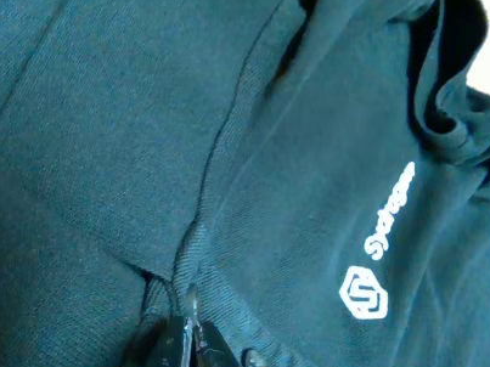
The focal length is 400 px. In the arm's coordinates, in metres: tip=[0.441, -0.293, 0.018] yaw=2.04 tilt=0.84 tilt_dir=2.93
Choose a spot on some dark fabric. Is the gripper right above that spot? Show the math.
Dark fabric: at (153, 135)
Going straight down, the gripper lands at: (155, 326)
Gap right in the image ≈ 0.001 m
Gap up in the image ≈ 0.058 m
Image right, in the arm's axes = (cos(yaw), sin(yaw)) = (cos(2.04), sin(2.04)) = (-0.452, 0.892)
Image up, in the arm's axes = (-sin(yaw), cos(yaw)) = (-0.892, -0.452)
Move = gap right · image right + gap up · image up = 0.001 · (-0.452, 0.892) + 0.058 · (-0.892, -0.452) = (-0.052, -0.025) m
New position = tip + move = (0.441, -0.293) + (-0.052, -0.025) = (0.389, -0.318) m
Distance to move = √((-0.052)² + (-0.025)²) = 0.058 m
Lined up (within 0.02 m)? 0.058 ≥ 0.02, so no
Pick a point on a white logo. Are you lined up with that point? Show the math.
White logo: at (361, 293)
Going straight down, the gripper lands at: (155, 326)
Gap right in the image ≈ 0.106 m
Gap up in the image ≈ 0.004 m
Image right, in the arm's axes = (cos(yaw), sin(yaw)) = (cos(2.04), sin(2.04)) = (-0.452, 0.892)
Image up, in the arm's axes = (-sin(yaw), cos(yaw)) = (-0.892, -0.452)
Move = gap right · image right + gap up · image up = 0.106 · (-0.452, 0.892) + 0.004 · (-0.892, -0.452) = (-0.051, 0.093) m
New position = tip + move = (0.441, -0.293) + (-0.051, 0.093) = (0.390, -0.200) m
Distance to move = √((-0.051)² + 0.093²) = 0.106 m
Lined up (within 0.02 m)? 0.106 ≥ 0.02, so no
